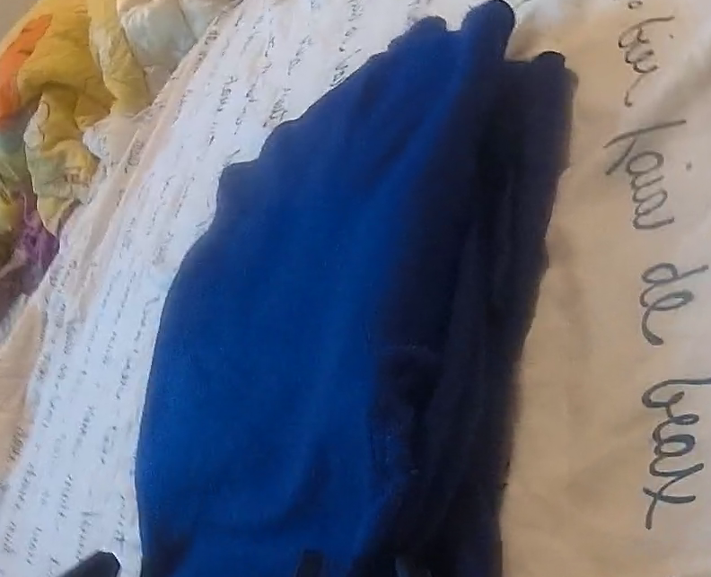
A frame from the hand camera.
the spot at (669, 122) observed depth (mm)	189
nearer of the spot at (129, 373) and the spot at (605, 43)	spot at (605, 43)
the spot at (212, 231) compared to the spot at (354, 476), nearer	spot at (354, 476)
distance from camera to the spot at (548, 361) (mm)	185
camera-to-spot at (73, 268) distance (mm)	747
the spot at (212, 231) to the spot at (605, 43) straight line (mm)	218
